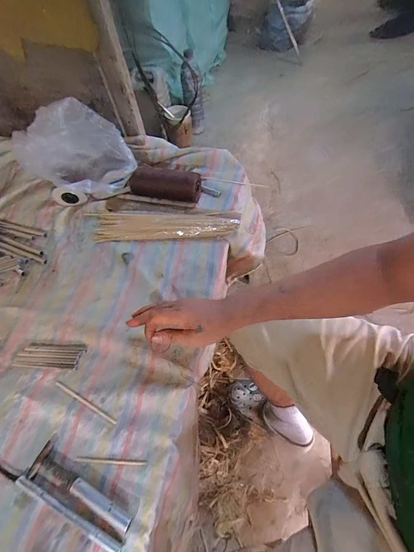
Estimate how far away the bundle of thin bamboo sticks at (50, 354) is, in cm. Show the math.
Opposite edges: (15, 355), (82, 356)
Physical span ≈ 11.3 cm
Span in the image = √((82 - 15)² + (356 - 355)²) = 67 px
Focal length ≈ 290 px
Depth = focal length · physical span / span in the image = 290 · 11.3 / 67 = 48.9 cm
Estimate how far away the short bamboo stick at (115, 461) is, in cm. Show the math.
Opposite edges: (75, 459), (146, 463)
Physical span ≈ 9.8 cm
Span in the image = √((146 - 75)² + (463 - 459)²) = 71 px
Depth = focal length · physical span / span in the image = 290 · 9.8 / 71 = 40.0 cm
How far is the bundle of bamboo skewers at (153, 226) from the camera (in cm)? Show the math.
Opposite edges: (97, 227), (239, 223)
Physical span ≈ 30.1 cm
Span in the image = √((239 - 97)² + (227 - 223)²) = 142 px
Depth = focal length · physical span / span in the image = 290 · 30.1 / 142 = 61.5 cm
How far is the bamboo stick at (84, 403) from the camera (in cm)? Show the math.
Opposite edges: (55, 382), (116, 423)
Physical span ≈ 11.4 cm
Span in the image = √((116 - 55)² + (423 - 382)²) = 73 px
Depth = focal length · physical span / span in the image = 290 · 11.4 / 73 = 45.3 cm
